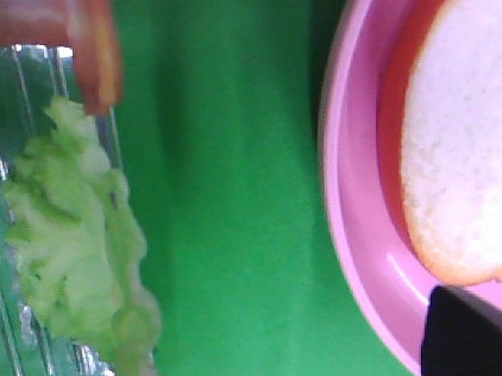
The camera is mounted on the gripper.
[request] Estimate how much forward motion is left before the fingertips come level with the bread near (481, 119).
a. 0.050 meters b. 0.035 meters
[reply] a. 0.050 meters
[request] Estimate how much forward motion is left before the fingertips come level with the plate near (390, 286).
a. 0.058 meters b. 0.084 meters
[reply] a. 0.058 meters
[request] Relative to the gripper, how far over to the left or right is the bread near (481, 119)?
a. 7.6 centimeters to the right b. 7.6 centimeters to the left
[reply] a. 7.6 centimeters to the right
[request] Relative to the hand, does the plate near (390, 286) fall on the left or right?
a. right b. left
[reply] a. right
